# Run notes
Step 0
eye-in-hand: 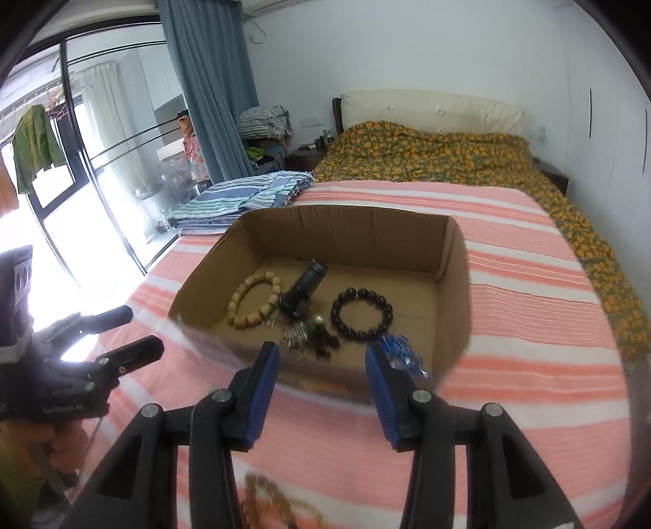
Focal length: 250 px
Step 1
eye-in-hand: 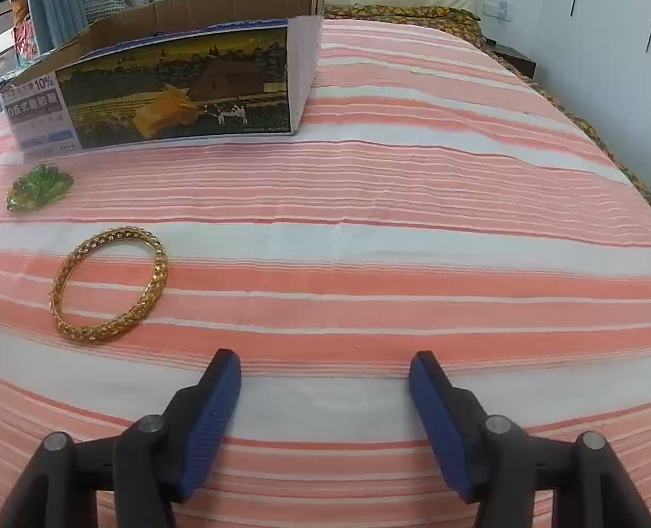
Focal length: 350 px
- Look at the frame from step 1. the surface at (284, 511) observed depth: 0.09 m
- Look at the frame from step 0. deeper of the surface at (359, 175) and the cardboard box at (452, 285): The surface at (359, 175)
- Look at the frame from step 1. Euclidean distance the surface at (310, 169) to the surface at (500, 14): 2.80 m
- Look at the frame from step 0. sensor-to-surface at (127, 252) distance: 1.33 m
